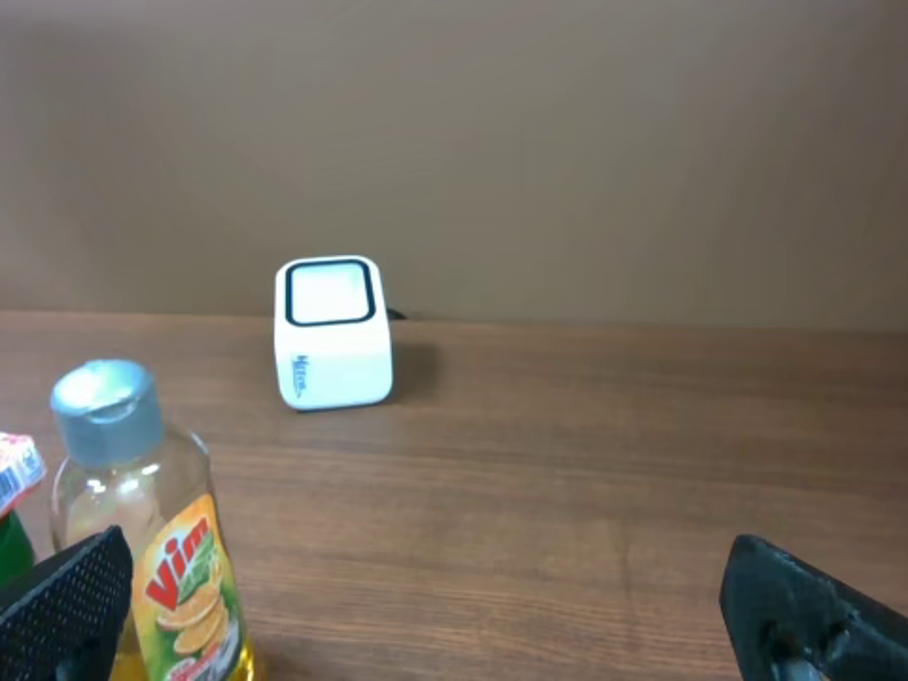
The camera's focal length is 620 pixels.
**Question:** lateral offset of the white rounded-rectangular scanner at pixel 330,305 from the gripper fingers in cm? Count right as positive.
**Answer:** -8.2

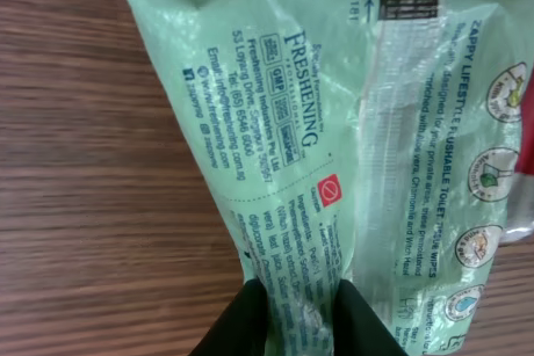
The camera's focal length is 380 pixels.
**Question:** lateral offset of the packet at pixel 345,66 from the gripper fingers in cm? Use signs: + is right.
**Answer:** 0.9

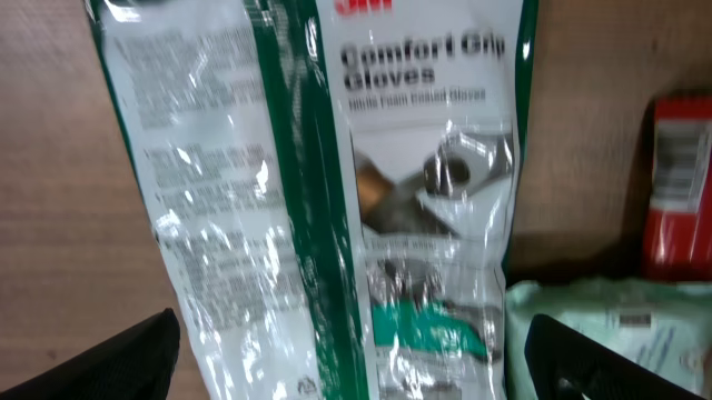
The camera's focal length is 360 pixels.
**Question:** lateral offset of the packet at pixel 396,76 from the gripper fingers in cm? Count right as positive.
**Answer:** 1.3

